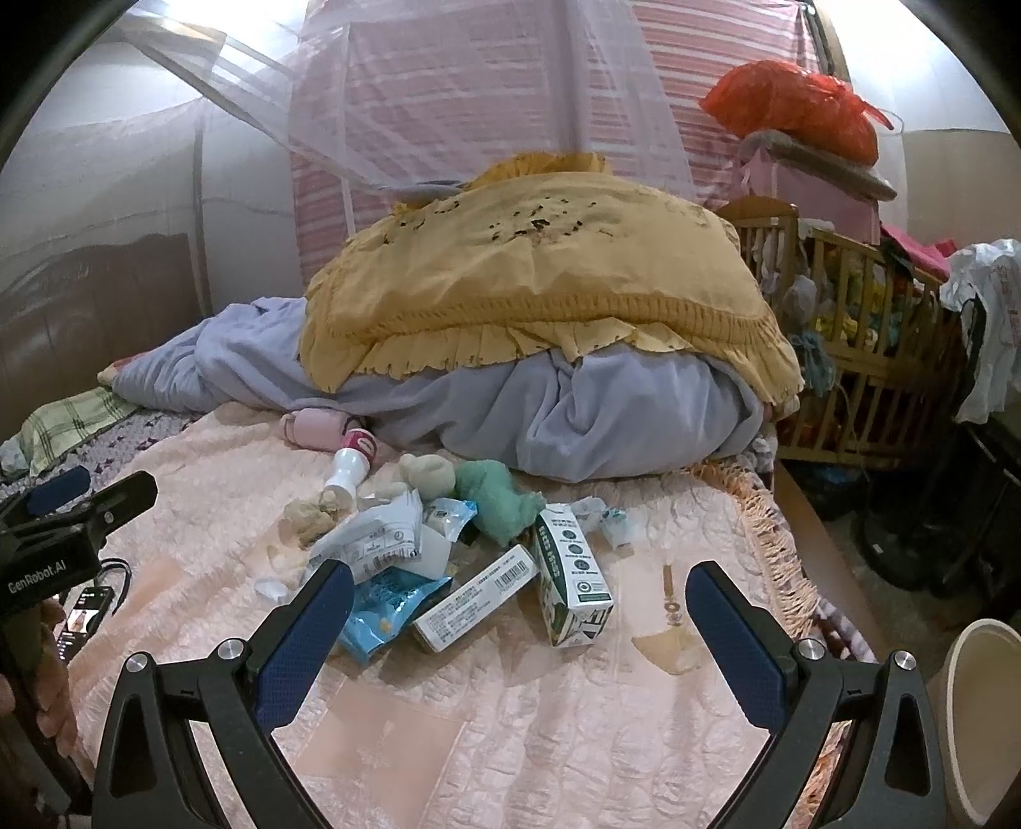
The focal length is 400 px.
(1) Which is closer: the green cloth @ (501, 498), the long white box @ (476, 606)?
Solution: The long white box sits closer.
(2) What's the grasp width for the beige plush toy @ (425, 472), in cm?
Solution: Roughly 4.9 cm.
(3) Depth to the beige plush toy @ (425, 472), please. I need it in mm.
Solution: About 352 mm from the camera.
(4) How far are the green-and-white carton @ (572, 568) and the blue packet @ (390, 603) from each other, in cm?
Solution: My estimate is 14.3 cm.
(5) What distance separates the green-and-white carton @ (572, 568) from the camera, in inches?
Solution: The camera is 10.6 in from the green-and-white carton @ (572, 568).
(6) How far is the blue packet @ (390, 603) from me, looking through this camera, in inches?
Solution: Around 11.1 in.
